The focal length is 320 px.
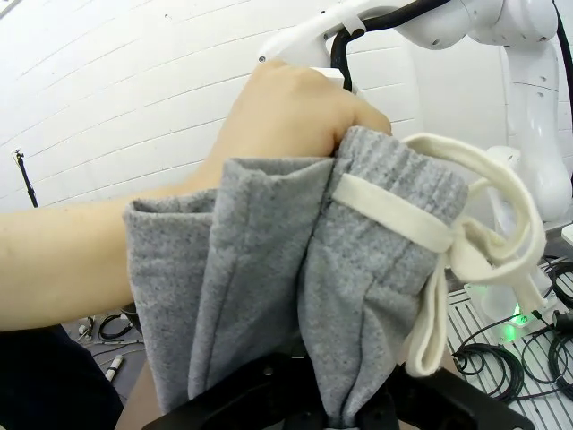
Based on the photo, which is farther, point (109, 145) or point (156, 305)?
point (109, 145)

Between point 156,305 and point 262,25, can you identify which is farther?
point 262,25

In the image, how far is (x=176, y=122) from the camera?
1.570 metres

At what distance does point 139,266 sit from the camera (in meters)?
0.076

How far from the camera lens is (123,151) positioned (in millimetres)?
1633

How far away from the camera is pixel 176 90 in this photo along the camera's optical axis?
1515mm

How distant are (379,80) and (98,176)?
1.653 meters

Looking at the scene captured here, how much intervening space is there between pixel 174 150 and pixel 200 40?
59.0 cm

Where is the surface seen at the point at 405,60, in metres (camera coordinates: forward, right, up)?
(1.419, 0.599, 0.798)

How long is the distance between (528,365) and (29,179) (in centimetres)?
263.5

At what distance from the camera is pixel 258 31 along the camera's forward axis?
141.4 centimetres

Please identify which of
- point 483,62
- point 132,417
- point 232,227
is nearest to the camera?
point 232,227

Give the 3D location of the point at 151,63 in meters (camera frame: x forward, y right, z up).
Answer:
(1.459, -0.702, 0.816)

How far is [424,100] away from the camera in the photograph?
4.827ft

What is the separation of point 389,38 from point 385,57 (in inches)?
4.11

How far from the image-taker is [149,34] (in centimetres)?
139.7

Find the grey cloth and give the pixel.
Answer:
(260,270)

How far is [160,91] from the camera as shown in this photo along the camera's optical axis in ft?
4.970
